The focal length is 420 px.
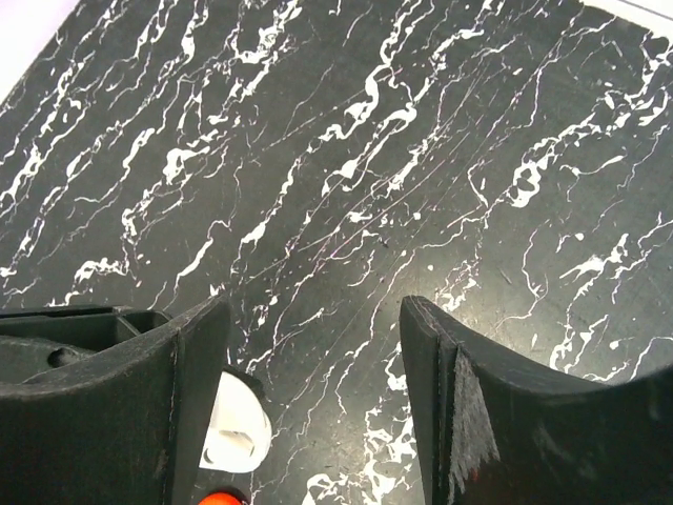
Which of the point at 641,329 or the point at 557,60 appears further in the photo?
the point at 557,60

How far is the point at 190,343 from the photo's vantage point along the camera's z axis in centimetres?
10.6

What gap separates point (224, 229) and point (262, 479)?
0.762ft

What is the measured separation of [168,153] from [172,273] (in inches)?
5.18

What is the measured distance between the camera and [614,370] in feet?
1.056

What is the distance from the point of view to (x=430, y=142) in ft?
1.267

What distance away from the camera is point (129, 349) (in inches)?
3.58

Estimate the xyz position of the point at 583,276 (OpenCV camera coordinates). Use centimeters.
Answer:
(20.3, 1.6, 33.9)

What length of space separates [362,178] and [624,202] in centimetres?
22.4

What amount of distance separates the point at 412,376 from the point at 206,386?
0.062 m

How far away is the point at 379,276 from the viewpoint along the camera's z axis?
1.222 feet

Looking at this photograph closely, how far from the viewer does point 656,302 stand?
0.325 metres

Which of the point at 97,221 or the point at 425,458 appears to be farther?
the point at 97,221

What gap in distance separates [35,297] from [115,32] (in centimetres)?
32.2

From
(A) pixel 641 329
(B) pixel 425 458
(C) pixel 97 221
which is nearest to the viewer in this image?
(B) pixel 425 458

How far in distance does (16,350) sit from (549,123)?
0.407 m

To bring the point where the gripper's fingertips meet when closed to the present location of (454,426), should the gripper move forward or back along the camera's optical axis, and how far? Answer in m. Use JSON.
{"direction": "back", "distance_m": 0.061}

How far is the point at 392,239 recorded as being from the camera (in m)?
0.376

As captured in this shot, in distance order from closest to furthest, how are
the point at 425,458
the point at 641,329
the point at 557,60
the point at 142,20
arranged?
the point at 425,458
the point at 641,329
the point at 557,60
the point at 142,20

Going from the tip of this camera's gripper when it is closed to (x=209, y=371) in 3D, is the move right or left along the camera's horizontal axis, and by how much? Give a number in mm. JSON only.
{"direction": "left", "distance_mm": 30}

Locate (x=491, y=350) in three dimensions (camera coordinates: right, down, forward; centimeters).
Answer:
(3.4, 2.1, 9.2)

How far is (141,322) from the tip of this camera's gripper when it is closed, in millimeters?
114

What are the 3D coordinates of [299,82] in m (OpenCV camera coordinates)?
(-0.039, -0.179, 0.426)

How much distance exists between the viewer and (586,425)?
4.9 centimetres

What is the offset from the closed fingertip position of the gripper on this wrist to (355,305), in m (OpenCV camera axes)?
(0.025, 0.027, 0.223)

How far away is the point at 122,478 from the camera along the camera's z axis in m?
0.072

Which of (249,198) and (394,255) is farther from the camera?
(249,198)
